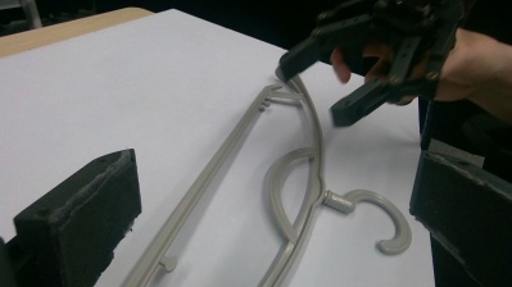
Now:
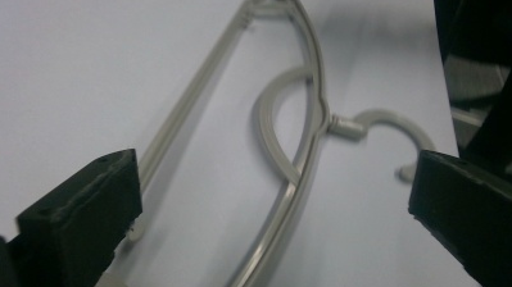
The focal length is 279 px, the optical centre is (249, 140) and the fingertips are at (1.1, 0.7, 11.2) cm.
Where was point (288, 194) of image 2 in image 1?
[287, 251]
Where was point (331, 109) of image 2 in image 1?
[327, 186]
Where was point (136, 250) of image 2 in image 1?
[165, 280]
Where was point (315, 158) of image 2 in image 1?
[310, 224]
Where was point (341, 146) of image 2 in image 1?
[333, 218]
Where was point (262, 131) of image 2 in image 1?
[270, 195]
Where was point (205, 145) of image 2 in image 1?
[225, 203]
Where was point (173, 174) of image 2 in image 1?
[199, 224]
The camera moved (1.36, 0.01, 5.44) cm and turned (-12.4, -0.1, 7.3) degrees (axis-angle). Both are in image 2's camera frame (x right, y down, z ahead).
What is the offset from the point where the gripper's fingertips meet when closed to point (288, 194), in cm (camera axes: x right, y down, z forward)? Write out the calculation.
In image 1: (287, 251)
Lens distortion: small
Corrected for the turn = (287, 251) rotated by (12.4, 0.1, -7.3) degrees = (295, 181)
Disparity in y = 181 - 194 = -13 px
Pixels from centre = 181 - 140 = 41 px
Depth = (focal length * move down - pixels from centre * move ahead) / disparity = (279 * 0.01 - 41 * 5.44) / (-13) = (2.79 - 223.04) / (-13) = -220.25 / (-13) = 16.9 cm
Right of the camera = (x - centre x) * depth / focal length = (288 - 249) * 16.9 / 279 = 2.4 cm
Down from the camera = (y - centre y) * depth / focal length = (194 - 140) * 16.9 / 279 = 3.3 cm
From the fingertips = (right, down, depth) - fingertips = (2.4, 3.3, 16.9) - (1.1, 0.7, 11.2) = (1.3, 2.6, 5.7) cm
Would closing now pinch that exact spot? no
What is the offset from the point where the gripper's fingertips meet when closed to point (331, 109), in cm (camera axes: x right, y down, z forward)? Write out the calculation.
In image 1: (327, 186)
Lens distortion: small
Corrected for the turn = (327, 186) rotated by (12.4, 0.1, -7.3) degrees = (328, 115)
Disparity in y = 115 - 109 = 6 px, too small to triangulate
Estimated depth ~ 22.8 cm
Right of the camera = (x - centre x) * depth / focal length = (331 - 249) * 22.8 / 279 = 6.7 cm
Down from the camera = (y - centre y) * depth / focal length = (109 - 140) * 22.8 / 279 = -2.5 cm
From the fingertips = (right, down, depth) - fingertips = (6.7, -2.5, 22.8) - (1.1, 0.7, 11.2) = (5.6, -3.2, 11.6) cm
Would closing now pinch that exact spot? no
